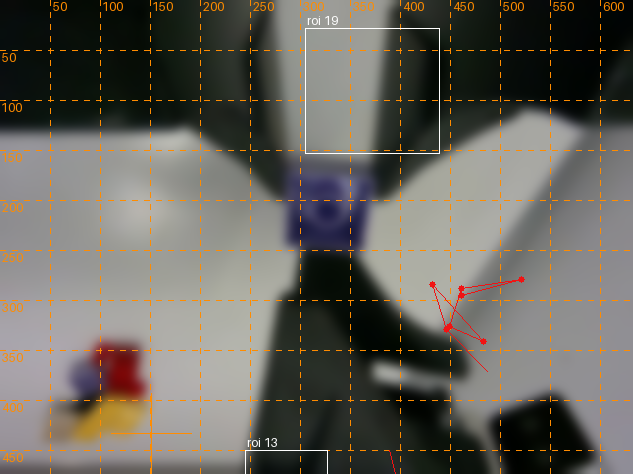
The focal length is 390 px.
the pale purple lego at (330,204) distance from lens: 151 mm.
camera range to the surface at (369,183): 139 mm.
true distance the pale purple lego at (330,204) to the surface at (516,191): 483 mm.
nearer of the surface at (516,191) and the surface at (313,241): The surface at (313,241).
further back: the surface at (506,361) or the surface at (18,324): The surface at (506,361).
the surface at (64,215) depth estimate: 374 mm.
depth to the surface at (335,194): 138 mm.
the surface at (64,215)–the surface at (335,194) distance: 343 mm.
